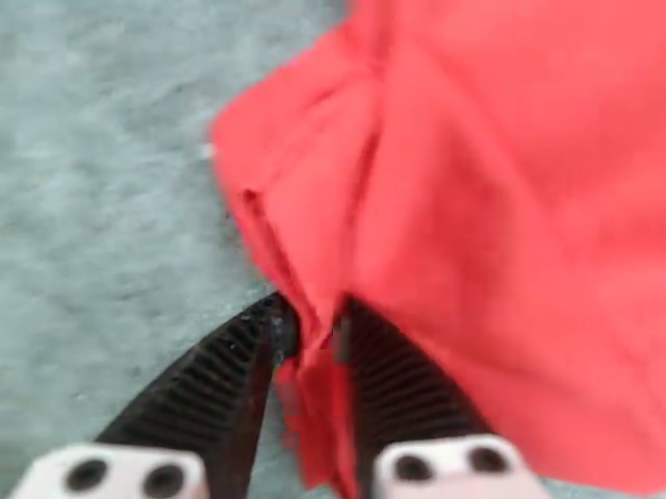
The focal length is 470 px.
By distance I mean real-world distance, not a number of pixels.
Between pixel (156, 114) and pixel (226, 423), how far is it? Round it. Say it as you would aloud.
Six centimetres.
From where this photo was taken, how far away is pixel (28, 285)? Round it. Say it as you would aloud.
Eleven centimetres.
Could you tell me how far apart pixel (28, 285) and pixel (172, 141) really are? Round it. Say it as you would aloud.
Five centimetres.
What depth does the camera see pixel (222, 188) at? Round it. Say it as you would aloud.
Eleven centimetres.
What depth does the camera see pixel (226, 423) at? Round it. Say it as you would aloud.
Nine centimetres.
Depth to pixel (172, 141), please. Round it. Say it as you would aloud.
Ten centimetres.
